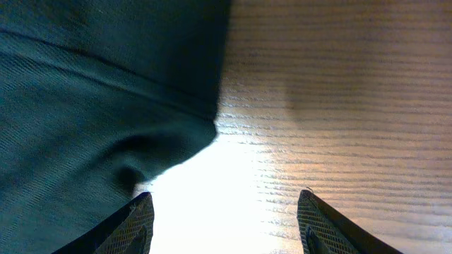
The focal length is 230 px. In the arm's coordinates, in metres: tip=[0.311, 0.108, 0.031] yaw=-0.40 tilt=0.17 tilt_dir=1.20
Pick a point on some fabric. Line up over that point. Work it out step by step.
Fabric: at (110, 63)
Where the gripper would land: (224, 165)
Gap right in the image ≈ -0.061 m
Gap up in the image ≈ 0.059 m
Image right, in the arm's axes = (cos(yaw), sin(yaw)) = (cos(-0.40), sin(-0.40)) = (0.921, -0.389)
Image up, in the arm's axes = (-sin(yaw), cos(yaw)) = (0.389, 0.921)
Move = gap right × image right + gap up × image up = -0.061 × (0.921, -0.389) + 0.059 × (0.389, 0.921) = (-0.033, 0.078) m
Goal = tip + move = (0.311, 0.108) + (-0.033, 0.078) = (0.278, 0.186) m
Length of the move = √((-0.033)² + 0.078²) = 0.085 m
Lined up to begin with (within 0.02 m)? 0.085 ≥ 0.02, so no
